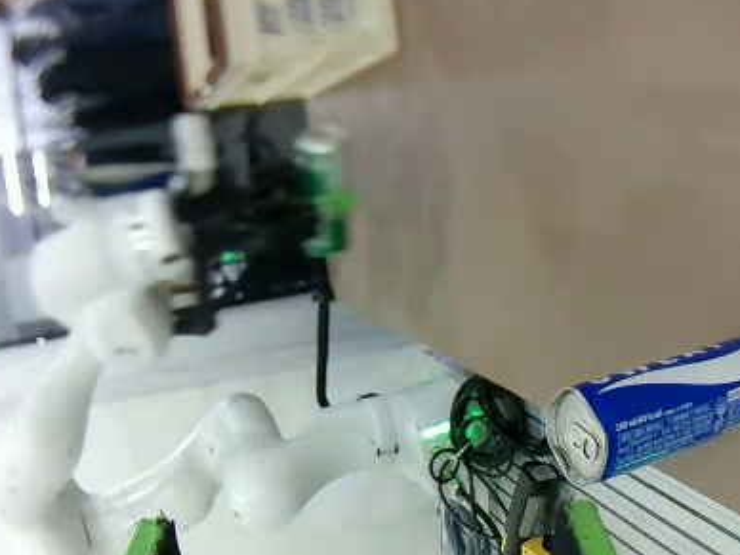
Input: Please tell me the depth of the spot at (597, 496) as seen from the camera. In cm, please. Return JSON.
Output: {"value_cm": 73.0}
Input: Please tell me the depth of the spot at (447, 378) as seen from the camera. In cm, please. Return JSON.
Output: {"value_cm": 100.7}
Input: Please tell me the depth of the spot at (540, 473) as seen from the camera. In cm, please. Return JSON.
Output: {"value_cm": 80.5}
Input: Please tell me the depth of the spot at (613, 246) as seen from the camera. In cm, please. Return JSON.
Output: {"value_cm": 47.0}
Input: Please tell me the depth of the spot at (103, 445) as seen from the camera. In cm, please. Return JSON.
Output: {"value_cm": 168.6}
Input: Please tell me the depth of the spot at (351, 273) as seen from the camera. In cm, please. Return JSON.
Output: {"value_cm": 105.9}
